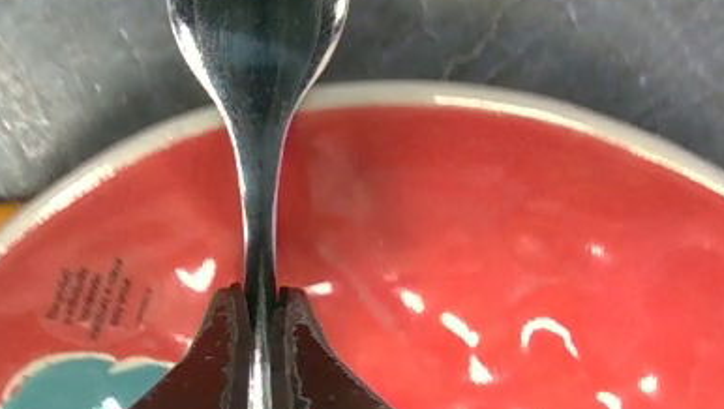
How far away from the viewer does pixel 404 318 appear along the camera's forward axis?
0.17 meters

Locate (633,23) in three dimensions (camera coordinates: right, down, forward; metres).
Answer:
(0.050, -0.034, 0.158)

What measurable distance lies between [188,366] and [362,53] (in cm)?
7.7

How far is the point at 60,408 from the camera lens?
0.16 m

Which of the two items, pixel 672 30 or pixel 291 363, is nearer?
pixel 291 363

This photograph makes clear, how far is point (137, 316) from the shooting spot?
0.516 feet

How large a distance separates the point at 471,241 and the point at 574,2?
48 mm

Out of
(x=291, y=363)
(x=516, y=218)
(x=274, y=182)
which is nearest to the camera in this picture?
(x=291, y=363)

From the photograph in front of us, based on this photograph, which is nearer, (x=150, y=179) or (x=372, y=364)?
(x=150, y=179)

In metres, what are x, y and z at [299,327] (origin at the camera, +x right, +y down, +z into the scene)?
(-0.009, 0.018, 0.118)

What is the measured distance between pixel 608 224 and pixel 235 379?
0.08 m

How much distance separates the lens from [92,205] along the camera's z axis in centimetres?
14.2

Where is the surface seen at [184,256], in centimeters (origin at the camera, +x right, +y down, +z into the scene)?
(-3.4, 1.0, 15.3)

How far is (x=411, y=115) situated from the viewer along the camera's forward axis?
135 mm

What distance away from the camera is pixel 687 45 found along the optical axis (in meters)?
0.16

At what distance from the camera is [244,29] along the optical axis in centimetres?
12.3

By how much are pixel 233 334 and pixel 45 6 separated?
77mm

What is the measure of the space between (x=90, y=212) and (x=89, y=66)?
3.1 centimetres

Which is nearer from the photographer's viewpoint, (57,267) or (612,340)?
(57,267)

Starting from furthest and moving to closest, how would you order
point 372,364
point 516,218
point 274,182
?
point 372,364, point 516,218, point 274,182

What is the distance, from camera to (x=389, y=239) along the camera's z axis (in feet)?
0.51

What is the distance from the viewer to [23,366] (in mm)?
156

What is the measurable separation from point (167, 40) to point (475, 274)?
7.4cm
